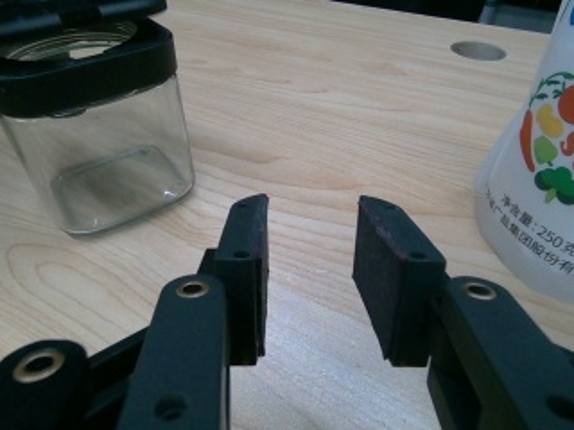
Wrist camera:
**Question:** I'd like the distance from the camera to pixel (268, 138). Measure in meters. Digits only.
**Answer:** 0.253

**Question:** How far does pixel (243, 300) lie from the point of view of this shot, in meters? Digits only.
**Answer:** 0.074

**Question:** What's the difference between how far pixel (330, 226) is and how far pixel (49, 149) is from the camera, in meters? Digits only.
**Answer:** 0.043

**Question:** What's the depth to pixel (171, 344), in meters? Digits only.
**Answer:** 0.056

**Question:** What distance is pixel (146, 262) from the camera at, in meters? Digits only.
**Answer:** 0.177

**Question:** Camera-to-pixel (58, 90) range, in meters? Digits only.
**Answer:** 0.139

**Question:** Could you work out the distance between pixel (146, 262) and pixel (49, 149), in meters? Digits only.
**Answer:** 0.061

